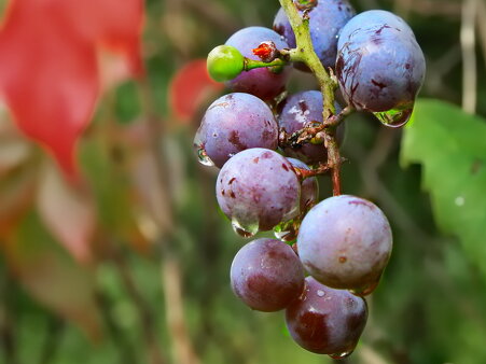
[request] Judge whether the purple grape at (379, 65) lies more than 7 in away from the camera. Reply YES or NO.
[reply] YES
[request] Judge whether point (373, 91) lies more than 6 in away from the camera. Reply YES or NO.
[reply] YES
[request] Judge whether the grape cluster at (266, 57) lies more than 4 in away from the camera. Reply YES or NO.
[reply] YES
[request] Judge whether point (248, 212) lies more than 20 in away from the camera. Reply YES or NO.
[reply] NO
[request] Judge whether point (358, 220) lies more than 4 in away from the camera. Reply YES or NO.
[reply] YES
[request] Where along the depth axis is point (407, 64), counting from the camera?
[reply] approximately 9.5 in
